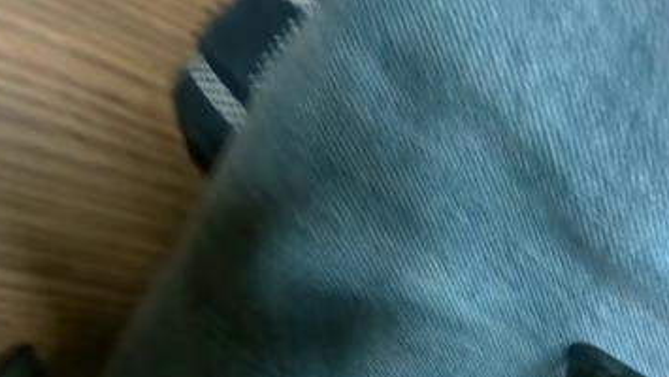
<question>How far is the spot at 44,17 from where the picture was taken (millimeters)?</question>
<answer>About 118 mm.</answer>
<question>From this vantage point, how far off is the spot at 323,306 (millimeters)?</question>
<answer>About 109 mm.</answer>
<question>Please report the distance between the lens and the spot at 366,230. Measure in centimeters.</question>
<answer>About 10.9 cm.</answer>
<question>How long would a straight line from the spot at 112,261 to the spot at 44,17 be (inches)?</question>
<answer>About 2.0 in.</answer>
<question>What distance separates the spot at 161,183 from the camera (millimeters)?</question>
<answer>About 133 mm.</answer>
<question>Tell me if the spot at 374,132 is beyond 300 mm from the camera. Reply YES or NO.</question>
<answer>NO.</answer>
